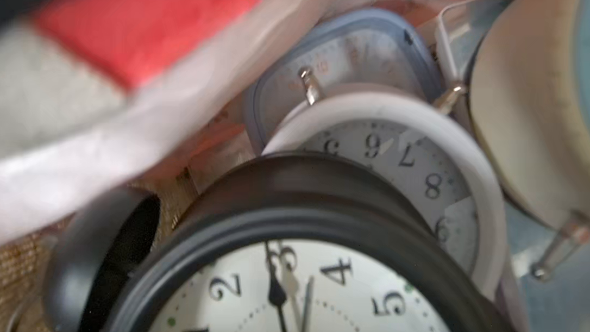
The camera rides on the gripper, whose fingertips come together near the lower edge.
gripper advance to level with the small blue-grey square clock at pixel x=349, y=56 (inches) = 3.7
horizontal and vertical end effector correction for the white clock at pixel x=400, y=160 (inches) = 1.5 to the right, 1.0 up
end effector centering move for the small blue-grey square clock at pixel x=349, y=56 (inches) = 1.1 to the right, 1.5 up
